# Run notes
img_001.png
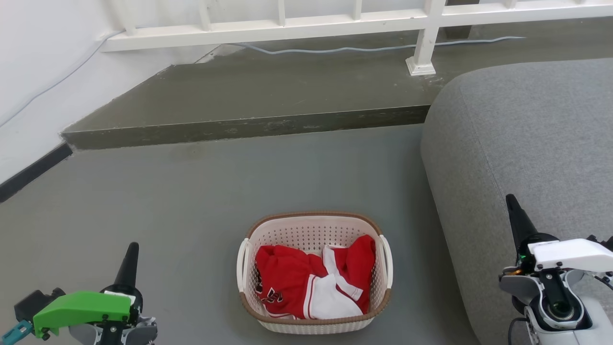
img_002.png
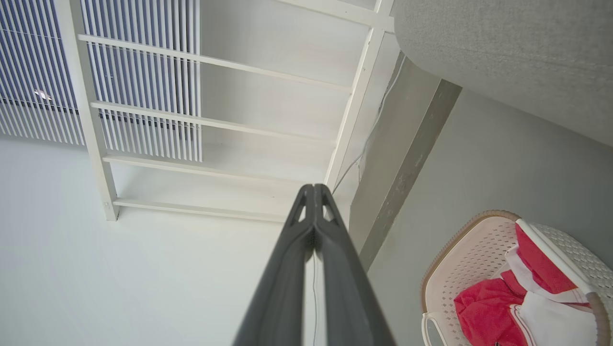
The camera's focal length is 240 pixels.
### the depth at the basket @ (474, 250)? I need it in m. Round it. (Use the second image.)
0.41 metres.

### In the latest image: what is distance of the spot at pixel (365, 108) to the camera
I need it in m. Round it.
1.00 metres.

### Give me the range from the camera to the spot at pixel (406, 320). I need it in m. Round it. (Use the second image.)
0.73 metres.

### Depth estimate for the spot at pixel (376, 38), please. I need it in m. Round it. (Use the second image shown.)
0.68 metres.

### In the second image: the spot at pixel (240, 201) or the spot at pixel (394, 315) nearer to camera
The spot at pixel (394, 315).

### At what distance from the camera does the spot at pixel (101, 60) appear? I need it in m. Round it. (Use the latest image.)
0.70 metres.

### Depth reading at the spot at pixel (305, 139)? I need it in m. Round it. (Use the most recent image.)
0.84 metres.

